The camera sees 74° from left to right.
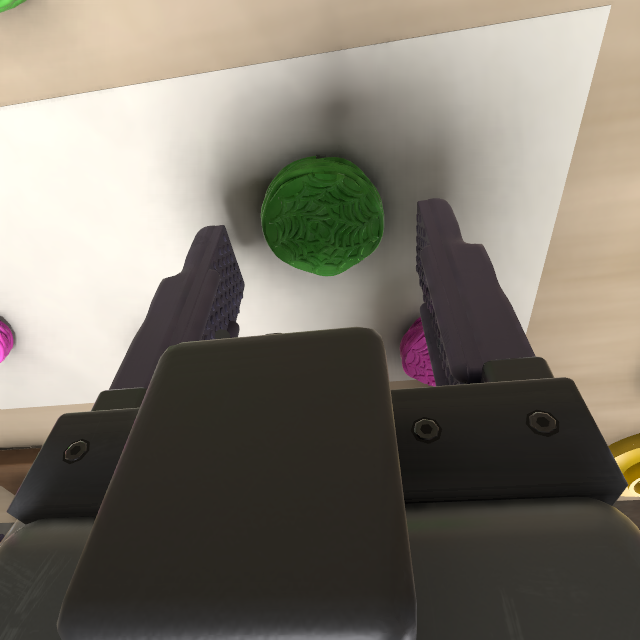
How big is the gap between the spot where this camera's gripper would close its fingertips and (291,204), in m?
0.02

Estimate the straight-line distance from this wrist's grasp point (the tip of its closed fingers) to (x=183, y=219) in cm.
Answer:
6.5

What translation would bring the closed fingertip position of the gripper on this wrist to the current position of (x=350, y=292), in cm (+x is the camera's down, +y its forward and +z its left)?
(1.4, 4.7, -1.3)

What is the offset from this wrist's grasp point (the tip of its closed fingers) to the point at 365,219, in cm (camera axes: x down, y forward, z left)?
(-1.1, 0.4, -1.6)

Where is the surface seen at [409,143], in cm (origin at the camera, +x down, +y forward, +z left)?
(-6.4, 15.4, -3.3)

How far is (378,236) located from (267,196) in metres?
0.04

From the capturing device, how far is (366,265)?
192 millimetres

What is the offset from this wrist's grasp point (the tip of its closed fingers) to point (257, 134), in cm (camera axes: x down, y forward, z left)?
(-4.0, -0.3, 2.4)

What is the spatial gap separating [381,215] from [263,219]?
0.04 meters

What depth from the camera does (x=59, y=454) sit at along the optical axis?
2.96 inches

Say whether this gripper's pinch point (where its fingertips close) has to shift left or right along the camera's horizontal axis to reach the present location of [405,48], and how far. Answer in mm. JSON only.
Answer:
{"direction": "right", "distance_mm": 26}

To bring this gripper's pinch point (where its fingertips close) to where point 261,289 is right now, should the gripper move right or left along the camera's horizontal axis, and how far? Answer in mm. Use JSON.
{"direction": "left", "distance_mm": 29}

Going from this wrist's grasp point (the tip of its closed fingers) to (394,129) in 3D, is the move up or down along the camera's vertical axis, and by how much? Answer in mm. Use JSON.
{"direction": "up", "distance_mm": 41}

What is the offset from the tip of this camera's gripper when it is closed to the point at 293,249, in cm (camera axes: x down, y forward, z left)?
(-0.1, 1.5, 1.2)

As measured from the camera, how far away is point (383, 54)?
0.14 m

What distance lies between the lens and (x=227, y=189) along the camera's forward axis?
0.552 feet

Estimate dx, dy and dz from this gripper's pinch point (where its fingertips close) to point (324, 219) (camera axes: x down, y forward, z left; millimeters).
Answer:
(-11, 4, 0)

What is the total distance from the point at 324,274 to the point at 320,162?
0.05 meters

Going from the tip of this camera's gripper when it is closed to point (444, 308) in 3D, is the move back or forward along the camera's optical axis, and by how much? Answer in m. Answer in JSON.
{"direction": "back", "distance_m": 0.053}

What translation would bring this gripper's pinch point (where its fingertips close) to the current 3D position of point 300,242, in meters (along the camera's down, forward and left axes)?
(-0.003, 0.011, 0.009)
